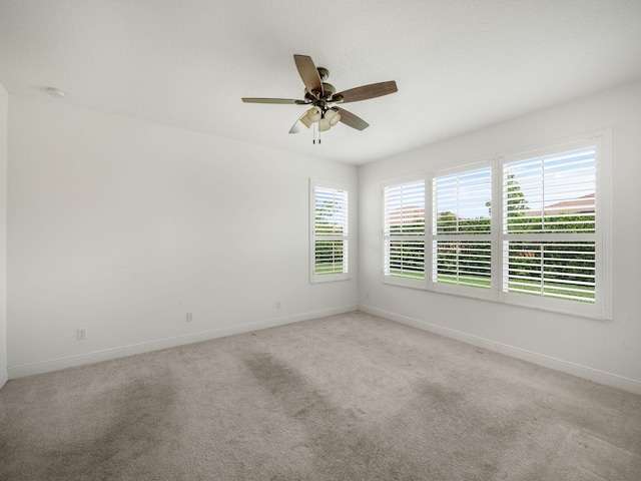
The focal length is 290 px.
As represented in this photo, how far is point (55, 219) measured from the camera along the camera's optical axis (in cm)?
293

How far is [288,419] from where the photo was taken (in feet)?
7.00

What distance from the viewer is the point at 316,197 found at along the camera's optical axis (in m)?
4.86

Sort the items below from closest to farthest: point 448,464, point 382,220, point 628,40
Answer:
point 448,464 < point 628,40 < point 382,220

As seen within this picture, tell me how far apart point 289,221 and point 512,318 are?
3201mm

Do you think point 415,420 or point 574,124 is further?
point 574,124

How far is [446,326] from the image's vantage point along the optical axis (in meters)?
3.99

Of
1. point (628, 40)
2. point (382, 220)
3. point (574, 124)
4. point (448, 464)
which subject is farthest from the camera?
point (382, 220)

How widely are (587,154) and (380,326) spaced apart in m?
3.17

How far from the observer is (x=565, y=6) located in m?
1.74

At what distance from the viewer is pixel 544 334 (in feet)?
10.1

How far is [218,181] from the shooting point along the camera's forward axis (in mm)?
3908

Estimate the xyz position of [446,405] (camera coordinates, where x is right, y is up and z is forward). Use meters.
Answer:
(1.01, -1.33, 2.32)

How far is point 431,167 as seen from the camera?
4.20 m

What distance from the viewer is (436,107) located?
3.04 meters

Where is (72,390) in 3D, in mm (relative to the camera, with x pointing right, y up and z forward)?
(-2189, -1322, 2545)

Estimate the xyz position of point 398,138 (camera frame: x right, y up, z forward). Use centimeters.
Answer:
(107, 140, 396)

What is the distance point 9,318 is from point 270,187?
10.3 feet

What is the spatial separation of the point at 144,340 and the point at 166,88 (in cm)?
276

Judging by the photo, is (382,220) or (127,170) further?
(382,220)

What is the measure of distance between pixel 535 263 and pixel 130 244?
4504 mm

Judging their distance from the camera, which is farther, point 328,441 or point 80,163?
point 80,163

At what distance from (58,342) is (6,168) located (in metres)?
1.76
